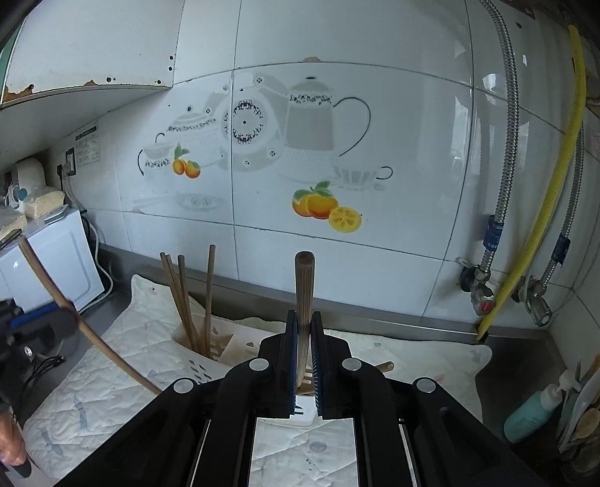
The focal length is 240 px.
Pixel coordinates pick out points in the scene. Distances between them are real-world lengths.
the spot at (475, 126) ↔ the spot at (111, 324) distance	79cm
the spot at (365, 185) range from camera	31cm
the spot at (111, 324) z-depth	43cm
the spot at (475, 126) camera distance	22cm
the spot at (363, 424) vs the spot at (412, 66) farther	the spot at (412, 66)
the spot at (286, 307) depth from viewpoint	40cm
